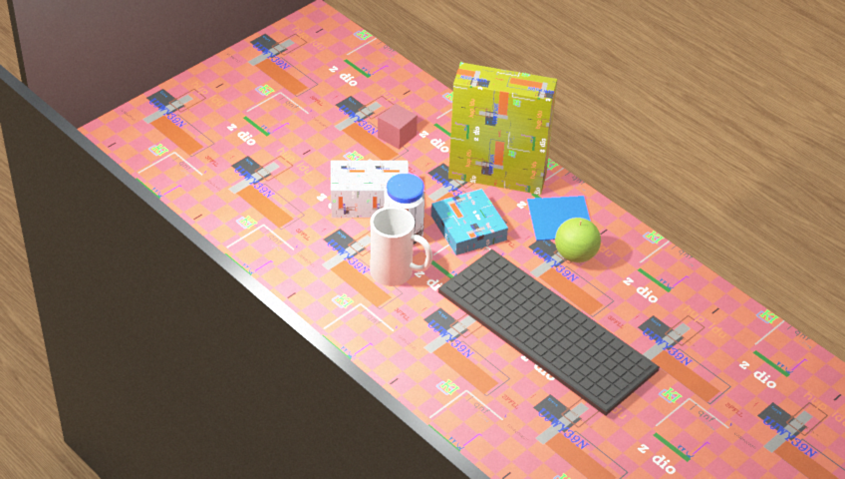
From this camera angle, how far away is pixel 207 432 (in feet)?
9.296

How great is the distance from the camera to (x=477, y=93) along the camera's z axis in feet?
9.015

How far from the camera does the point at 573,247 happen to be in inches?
107.02

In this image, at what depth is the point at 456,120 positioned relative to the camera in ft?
9.185

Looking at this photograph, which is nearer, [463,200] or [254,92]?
[463,200]

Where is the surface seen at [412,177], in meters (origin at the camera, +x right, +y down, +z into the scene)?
(-0.017, -0.103, 2.730)

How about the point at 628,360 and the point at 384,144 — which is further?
the point at 384,144

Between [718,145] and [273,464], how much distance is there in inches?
74.97

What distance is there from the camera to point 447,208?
2802 mm

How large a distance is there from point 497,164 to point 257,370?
0.588 meters

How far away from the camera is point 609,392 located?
2.548 metres

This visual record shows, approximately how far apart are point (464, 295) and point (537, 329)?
0.134m

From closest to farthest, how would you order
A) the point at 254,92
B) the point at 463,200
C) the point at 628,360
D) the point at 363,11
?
1. the point at 628,360
2. the point at 463,200
3. the point at 254,92
4. the point at 363,11

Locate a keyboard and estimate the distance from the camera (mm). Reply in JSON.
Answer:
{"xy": [549, 331], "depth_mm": 2632}

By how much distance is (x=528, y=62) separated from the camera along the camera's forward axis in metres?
4.404

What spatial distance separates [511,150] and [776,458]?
2.282ft

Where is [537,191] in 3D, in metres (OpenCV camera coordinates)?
(0.199, -0.084, 2.871)

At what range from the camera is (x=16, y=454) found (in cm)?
345.0
